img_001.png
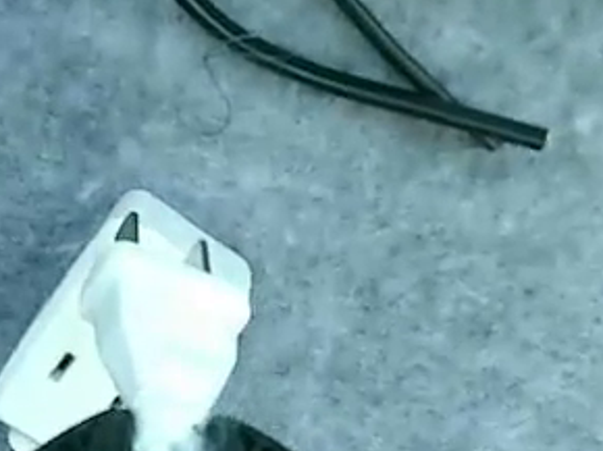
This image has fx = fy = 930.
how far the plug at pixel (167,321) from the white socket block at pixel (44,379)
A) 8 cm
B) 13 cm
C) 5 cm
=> C) 5 cm
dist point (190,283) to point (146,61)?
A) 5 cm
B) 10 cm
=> A) 5 cm
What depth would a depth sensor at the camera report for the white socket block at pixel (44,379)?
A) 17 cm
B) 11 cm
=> A) 17 cm
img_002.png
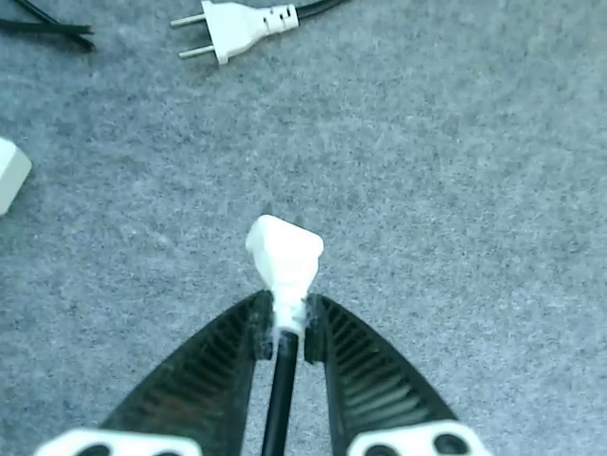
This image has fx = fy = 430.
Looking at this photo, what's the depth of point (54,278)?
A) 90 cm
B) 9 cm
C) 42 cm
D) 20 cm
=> D) 20 cm
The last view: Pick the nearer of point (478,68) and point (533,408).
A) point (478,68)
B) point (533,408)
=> A) point (478,68)
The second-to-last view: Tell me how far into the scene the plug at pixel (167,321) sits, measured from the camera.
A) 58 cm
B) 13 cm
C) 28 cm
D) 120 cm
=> B) 13 cm
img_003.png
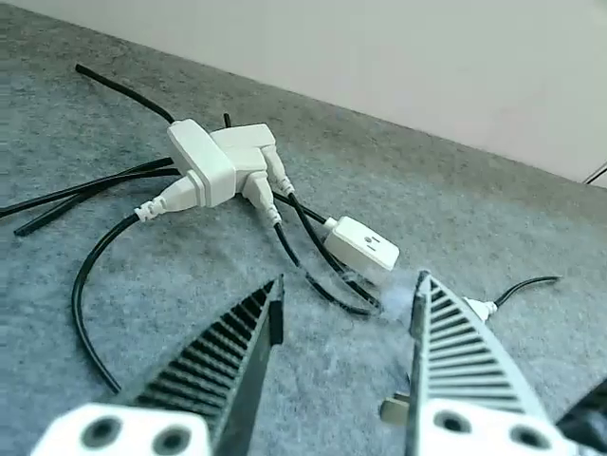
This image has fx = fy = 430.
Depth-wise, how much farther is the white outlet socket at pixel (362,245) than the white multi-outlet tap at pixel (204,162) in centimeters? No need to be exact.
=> 4 cm.
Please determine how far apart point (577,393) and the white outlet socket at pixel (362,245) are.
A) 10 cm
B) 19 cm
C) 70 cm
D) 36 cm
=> B) 19 cm
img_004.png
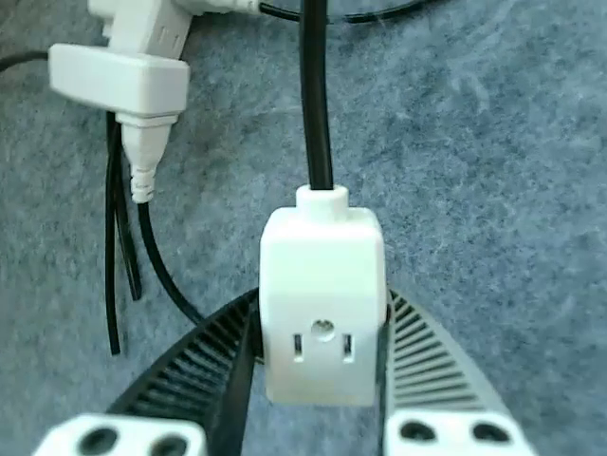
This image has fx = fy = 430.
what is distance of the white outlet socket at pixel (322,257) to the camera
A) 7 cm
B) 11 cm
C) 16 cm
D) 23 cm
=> B) 11 cm
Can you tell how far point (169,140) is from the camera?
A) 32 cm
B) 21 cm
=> B) 21 cm
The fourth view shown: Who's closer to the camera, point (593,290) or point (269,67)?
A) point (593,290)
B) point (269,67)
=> A) point (593,290)
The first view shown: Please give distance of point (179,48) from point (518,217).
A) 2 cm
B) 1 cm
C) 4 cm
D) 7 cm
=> D) 7 cm
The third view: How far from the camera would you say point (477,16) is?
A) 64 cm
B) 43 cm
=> B) 43 cm
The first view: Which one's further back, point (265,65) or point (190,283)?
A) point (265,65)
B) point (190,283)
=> A) point (265,65)
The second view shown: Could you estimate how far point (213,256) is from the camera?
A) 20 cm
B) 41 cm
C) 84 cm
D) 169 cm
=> A) 20 cm
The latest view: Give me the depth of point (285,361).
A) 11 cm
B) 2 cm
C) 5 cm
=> A) 11 cm
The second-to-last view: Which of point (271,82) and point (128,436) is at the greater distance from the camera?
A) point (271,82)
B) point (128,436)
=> A) point (271,82)
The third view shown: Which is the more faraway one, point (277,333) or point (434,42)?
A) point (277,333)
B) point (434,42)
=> B) point (434,42)
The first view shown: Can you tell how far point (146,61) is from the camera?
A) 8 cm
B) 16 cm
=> B) 16 cm
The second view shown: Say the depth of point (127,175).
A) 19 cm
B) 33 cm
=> A) 19 cm
